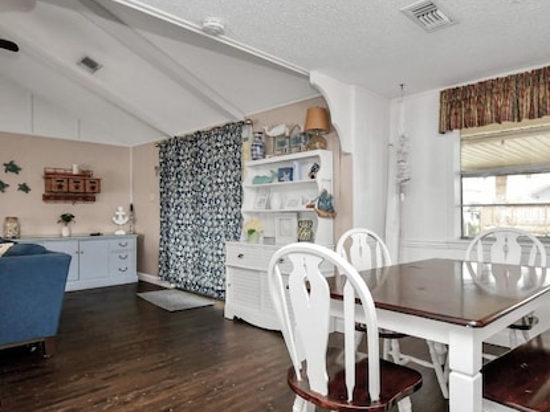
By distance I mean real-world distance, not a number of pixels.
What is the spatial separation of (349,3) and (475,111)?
5.50 ft

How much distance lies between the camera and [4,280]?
3032 mm

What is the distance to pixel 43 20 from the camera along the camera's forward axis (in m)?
4.71

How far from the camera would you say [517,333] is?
8.46 feet

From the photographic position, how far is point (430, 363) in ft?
7.91

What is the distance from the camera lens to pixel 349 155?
363cm

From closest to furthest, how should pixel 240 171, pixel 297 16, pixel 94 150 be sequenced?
pixel 297 16 → pixel 240 171 → pixel 94 150

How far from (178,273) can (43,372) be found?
3060mm

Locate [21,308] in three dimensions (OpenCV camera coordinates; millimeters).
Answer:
(-1863, 771, 3143)

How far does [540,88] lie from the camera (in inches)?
115

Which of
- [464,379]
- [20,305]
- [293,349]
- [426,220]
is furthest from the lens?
[426,220]

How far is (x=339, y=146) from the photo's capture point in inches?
151

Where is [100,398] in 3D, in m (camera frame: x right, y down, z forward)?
(-1.06, 1.19, 2.51)

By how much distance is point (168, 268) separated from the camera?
6.21m

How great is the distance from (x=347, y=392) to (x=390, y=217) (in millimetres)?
2639

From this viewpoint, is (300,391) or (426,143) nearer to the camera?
(300,391)

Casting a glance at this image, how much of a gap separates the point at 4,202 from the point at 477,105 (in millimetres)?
6331

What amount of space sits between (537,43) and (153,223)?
19.1ft

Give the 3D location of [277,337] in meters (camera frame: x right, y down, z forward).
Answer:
(0.04, 1.22, 3.62)

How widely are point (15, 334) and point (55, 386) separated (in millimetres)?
672

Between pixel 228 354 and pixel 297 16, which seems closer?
pixel 297 16

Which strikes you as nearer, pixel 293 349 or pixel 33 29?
pixel 293 349

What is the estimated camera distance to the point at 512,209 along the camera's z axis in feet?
10.6
